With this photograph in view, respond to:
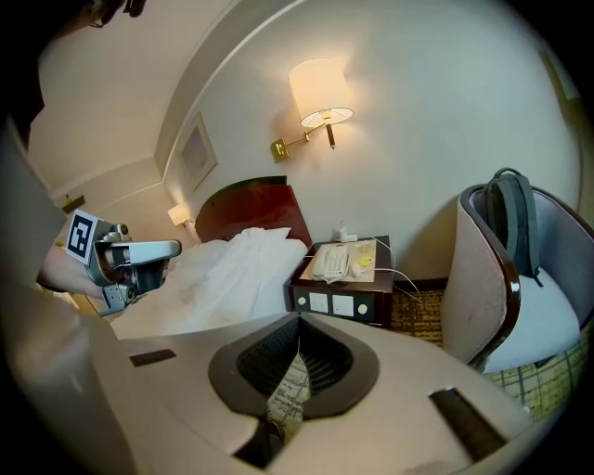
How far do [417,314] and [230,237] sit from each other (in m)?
1.90

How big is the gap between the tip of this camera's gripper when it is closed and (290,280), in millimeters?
648

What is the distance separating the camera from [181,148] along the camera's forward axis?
130.9 centimetres

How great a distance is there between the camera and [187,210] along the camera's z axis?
1.93 m

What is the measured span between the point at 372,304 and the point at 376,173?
2.112 feet

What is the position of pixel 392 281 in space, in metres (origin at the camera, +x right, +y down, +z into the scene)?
(0.366, 0.158, 0.470)

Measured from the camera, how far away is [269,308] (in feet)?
2.15

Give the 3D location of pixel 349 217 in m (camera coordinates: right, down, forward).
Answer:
(0.326, -0.145, 0.840)

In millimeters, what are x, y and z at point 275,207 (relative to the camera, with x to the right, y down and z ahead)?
(-170, -256, 1048)

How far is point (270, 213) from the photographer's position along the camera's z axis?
1.10 meters

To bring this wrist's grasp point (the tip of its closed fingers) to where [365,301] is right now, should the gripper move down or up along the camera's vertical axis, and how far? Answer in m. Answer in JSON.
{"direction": "down", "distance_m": 0.188}

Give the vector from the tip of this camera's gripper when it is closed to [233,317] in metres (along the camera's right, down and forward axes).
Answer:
(-0.250, 0.258, 0.389)

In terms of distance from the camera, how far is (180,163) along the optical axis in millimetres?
1459

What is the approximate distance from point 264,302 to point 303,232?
58.4 cm

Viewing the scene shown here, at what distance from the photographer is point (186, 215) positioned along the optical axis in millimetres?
1956

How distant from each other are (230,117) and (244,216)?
867 mm

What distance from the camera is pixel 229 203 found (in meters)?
1.29

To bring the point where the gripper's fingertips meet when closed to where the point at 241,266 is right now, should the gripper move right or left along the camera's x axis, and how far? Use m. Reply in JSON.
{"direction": "left", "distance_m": 0.284}

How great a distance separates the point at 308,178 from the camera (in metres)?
0.84

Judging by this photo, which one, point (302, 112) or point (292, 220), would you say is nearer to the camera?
point (302, 112)

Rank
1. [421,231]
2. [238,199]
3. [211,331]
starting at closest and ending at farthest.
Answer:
[211,331] → [421,231] → [238,199]

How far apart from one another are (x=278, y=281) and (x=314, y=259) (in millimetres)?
247

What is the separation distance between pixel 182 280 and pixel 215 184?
98.1 cm

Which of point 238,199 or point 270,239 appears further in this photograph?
point 238,199

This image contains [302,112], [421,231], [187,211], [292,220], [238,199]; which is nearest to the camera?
[302,112]

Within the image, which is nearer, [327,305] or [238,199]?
[327,305]

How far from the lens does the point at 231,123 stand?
0.86m
